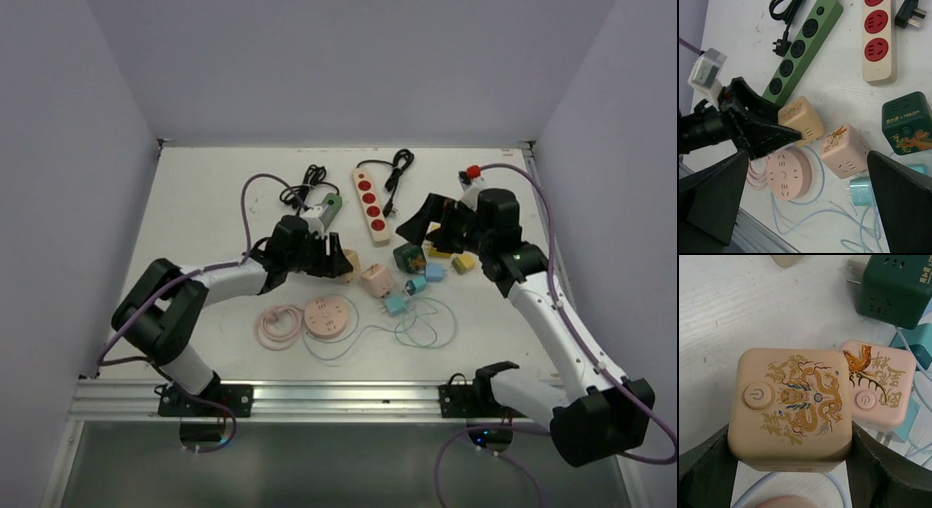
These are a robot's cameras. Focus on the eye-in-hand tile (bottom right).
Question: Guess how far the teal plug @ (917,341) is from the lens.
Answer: approx. 25.1 centimeters

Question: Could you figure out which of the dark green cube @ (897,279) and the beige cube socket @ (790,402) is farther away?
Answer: the dark green cube

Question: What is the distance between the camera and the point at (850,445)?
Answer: approx. 11.2 centimeters

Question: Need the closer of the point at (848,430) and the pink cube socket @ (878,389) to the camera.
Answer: the point at (848,430)

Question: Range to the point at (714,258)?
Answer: approx. 18.2 centimeters

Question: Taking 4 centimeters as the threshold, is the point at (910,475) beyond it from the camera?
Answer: yes

